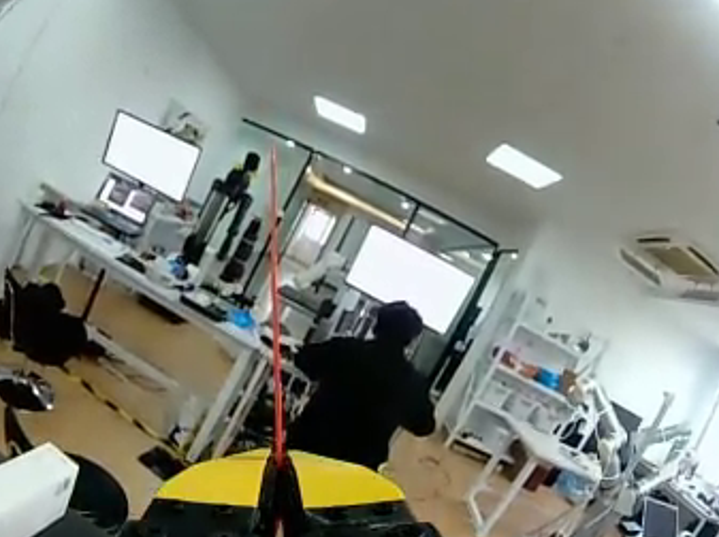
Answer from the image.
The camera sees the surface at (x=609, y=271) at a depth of 464.3 centimetres.
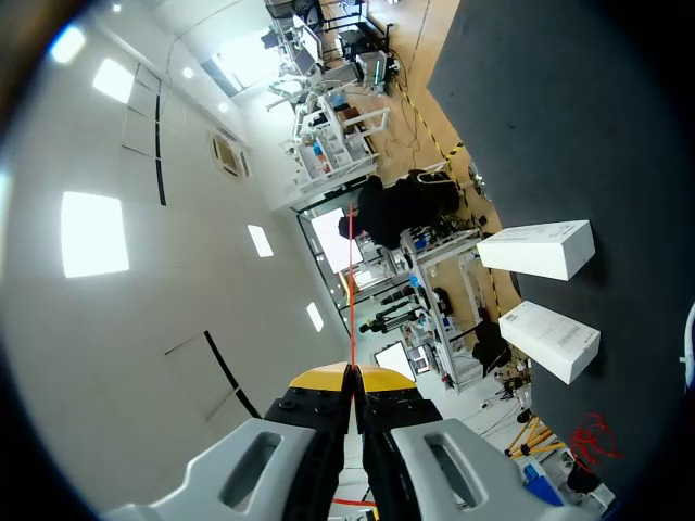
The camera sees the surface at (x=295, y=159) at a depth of 433.9 centimetres.
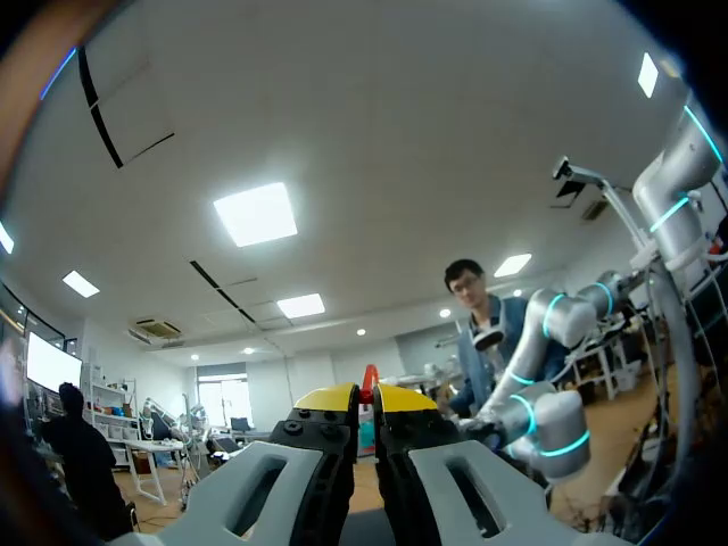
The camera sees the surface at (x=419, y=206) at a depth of 219.4 centimetres.
